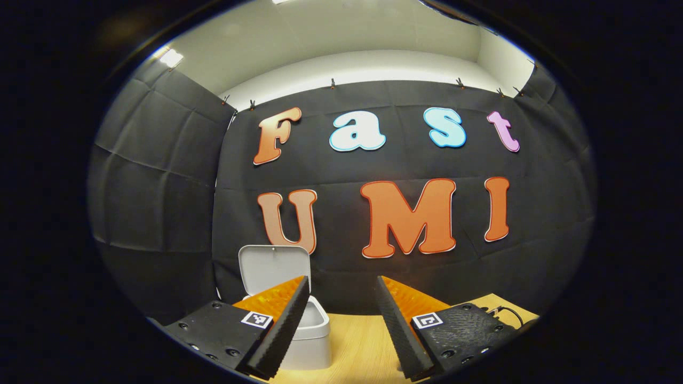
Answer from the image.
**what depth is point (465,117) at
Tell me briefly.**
Maybe 23.9 inches.

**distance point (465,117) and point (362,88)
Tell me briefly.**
roughly 24.1 inches

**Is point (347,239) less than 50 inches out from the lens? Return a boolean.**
True

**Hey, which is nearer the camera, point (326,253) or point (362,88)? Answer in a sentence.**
That's point (326,253).

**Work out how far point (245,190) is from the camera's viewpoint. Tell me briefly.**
Approximately 32.1 inches.

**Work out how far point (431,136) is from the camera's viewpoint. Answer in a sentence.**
I'd estimate 24.9 inches.

